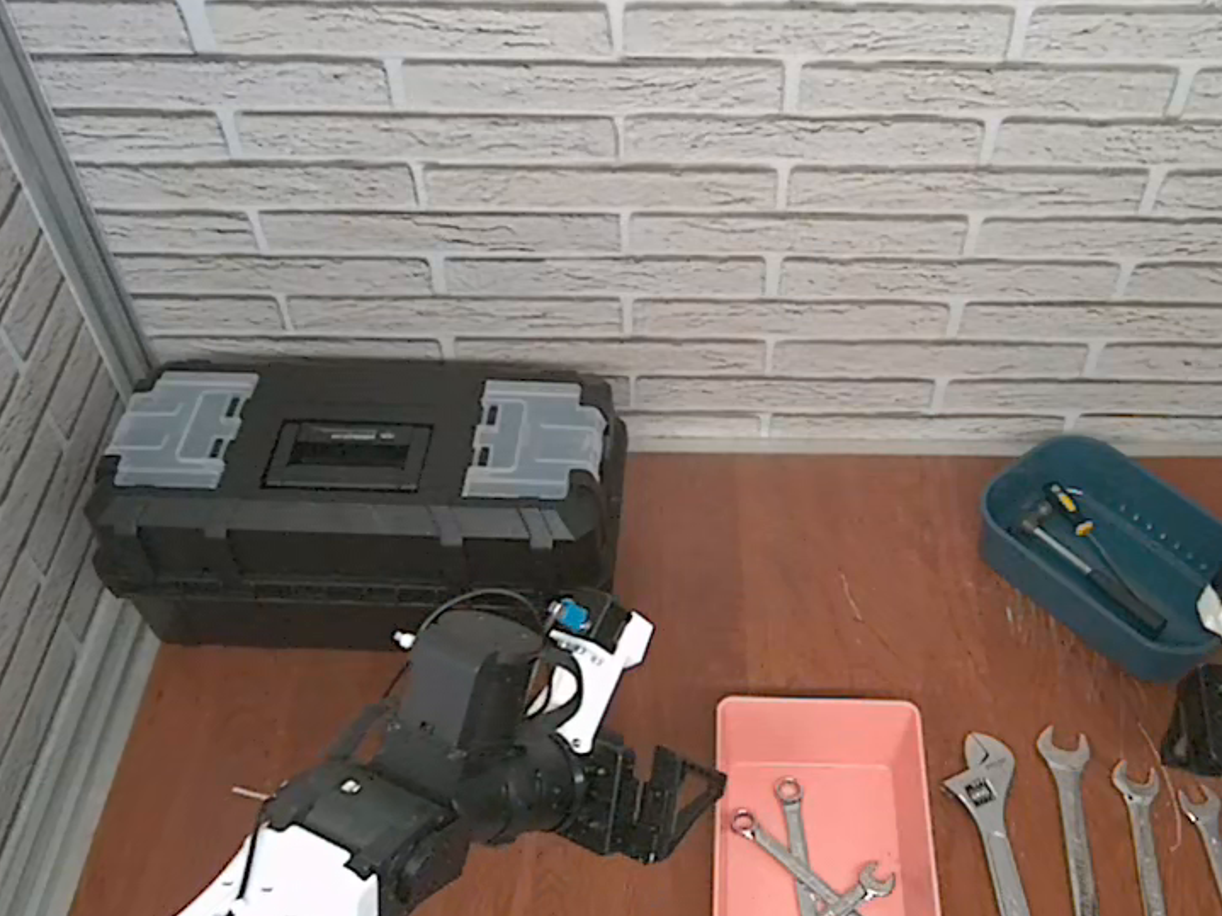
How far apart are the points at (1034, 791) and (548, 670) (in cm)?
49.1
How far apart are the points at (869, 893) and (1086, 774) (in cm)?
21.9
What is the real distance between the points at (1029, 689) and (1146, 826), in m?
0.151
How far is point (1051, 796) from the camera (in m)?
0.987
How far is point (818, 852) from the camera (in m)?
0.954
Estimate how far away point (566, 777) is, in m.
0.708
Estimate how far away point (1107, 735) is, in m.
1.035
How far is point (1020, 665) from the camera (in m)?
1.079
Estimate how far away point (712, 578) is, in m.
1.129
